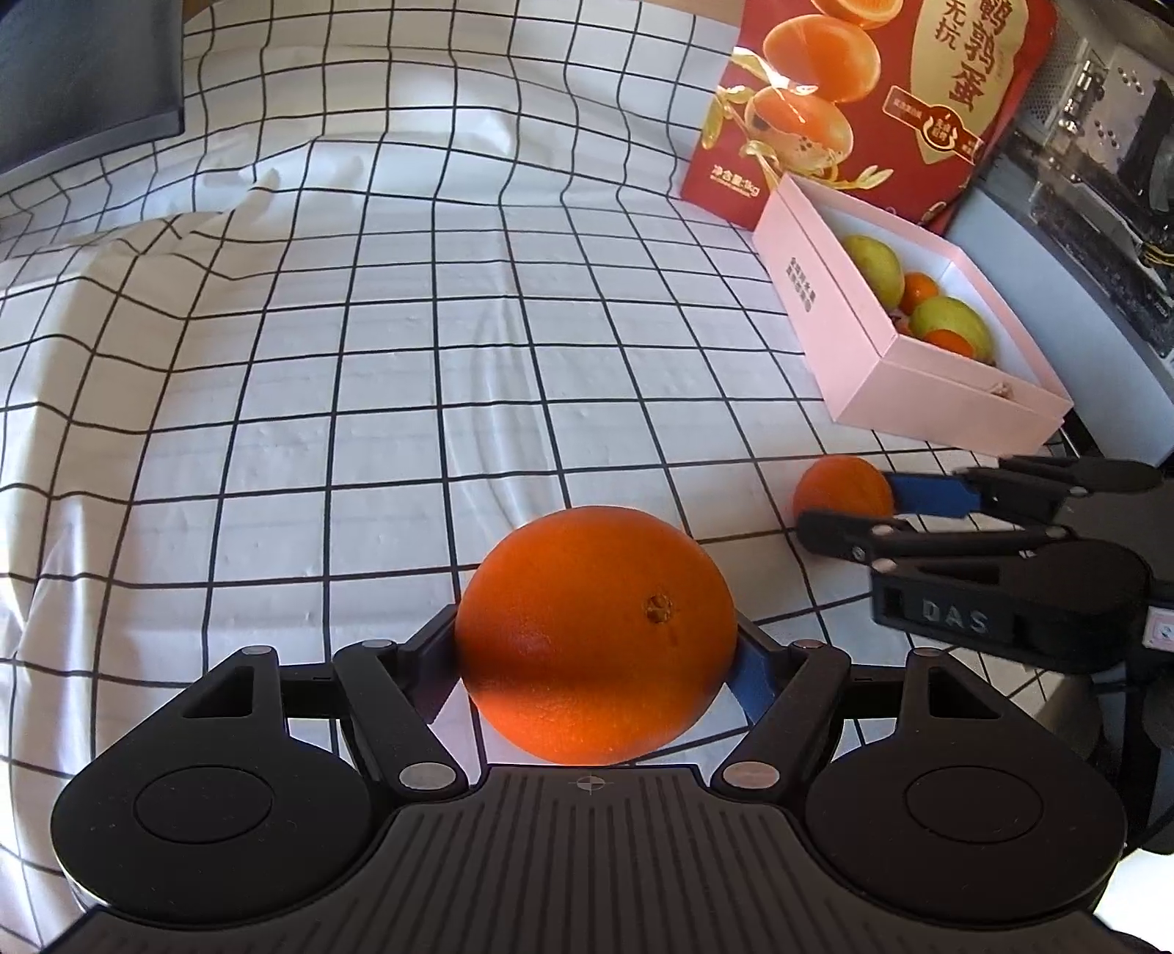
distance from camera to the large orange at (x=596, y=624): 4.1 in.
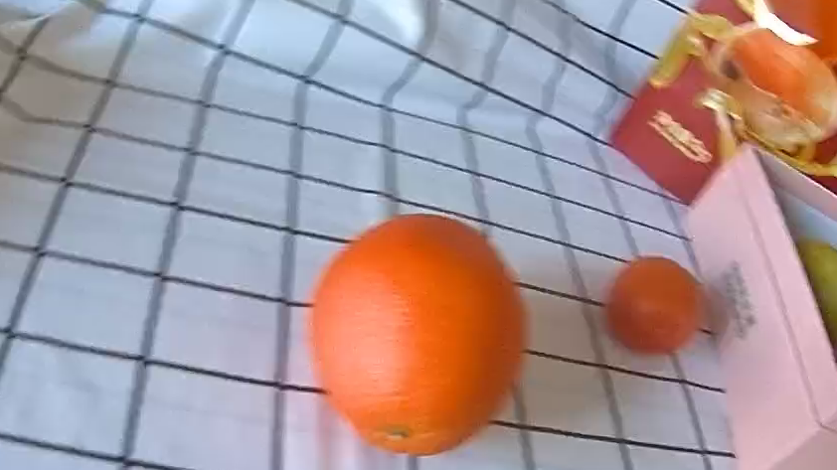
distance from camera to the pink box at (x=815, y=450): 10.8 in.
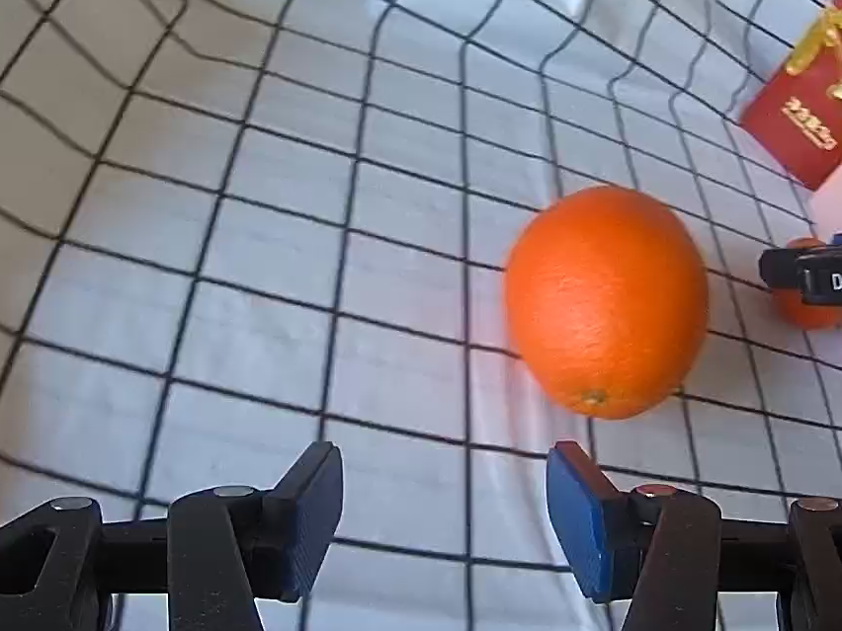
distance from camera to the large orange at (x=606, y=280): 8.6 in.
